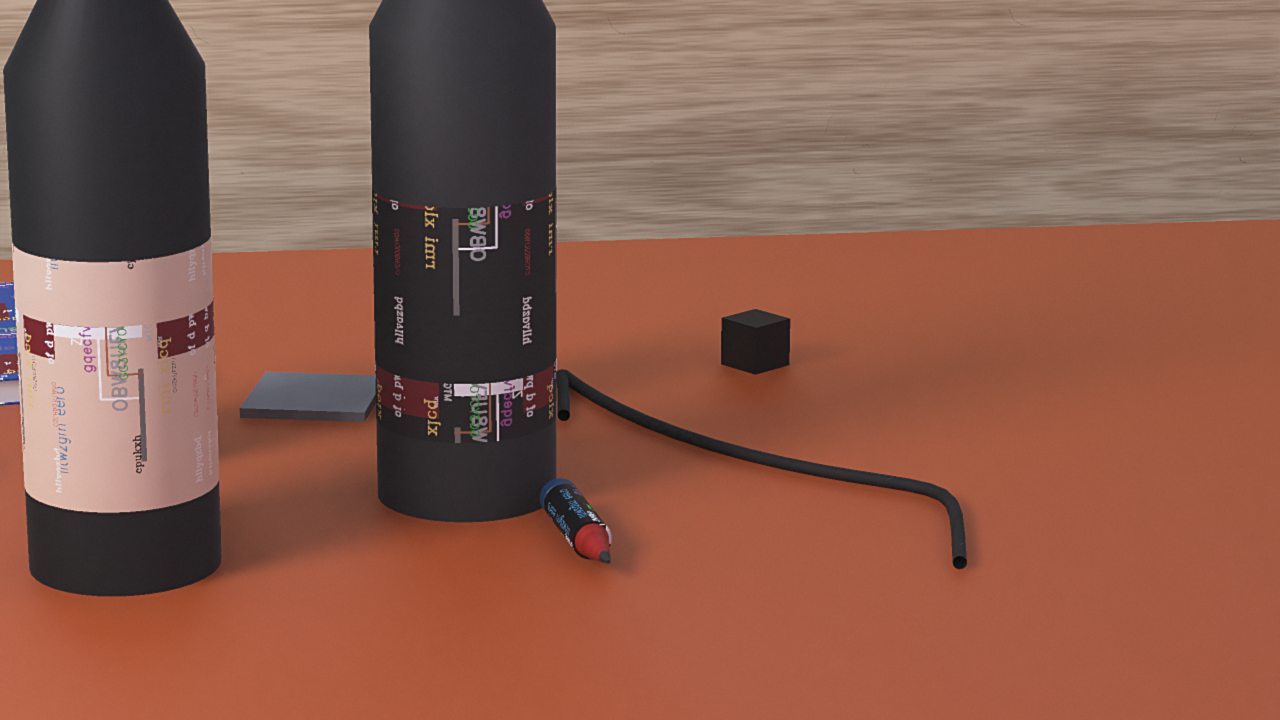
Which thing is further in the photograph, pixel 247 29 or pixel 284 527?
pixel 247 29

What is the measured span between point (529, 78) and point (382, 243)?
10.7 centimetres

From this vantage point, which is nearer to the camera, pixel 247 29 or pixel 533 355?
pixel 533 355

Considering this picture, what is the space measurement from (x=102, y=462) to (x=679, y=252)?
0.668 meters

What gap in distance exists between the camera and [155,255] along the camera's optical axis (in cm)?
138.8

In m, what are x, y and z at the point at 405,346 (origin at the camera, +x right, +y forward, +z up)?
(-0.111, 1.507, 0.006)

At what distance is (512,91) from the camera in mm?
1470

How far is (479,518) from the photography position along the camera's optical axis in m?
1.523

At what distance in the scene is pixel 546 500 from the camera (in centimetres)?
151.7

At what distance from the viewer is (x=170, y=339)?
4.601ft

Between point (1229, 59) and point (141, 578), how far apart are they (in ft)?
3.526

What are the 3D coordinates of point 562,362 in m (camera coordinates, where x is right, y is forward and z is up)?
(-0.043, 1.779, -0.001)

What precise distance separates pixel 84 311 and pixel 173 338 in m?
0.042

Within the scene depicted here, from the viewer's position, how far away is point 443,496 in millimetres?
1520

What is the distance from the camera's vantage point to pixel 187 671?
1.342 m

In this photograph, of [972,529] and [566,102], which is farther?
[566,102]

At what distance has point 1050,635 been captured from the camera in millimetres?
1388
